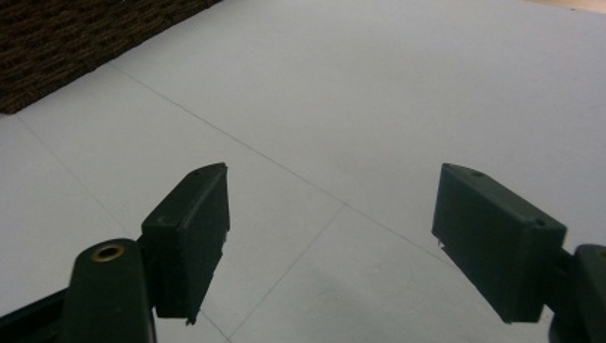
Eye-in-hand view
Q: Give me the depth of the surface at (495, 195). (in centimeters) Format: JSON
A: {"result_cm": 7.8}
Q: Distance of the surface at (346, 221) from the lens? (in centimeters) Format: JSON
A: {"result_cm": 18.1}
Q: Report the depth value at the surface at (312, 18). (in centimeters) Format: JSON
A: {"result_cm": 33.8}
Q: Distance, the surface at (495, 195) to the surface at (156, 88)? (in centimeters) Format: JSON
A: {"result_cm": 28.4}
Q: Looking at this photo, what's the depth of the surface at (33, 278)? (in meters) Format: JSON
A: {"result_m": 0.180}
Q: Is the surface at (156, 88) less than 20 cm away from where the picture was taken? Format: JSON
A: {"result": false}
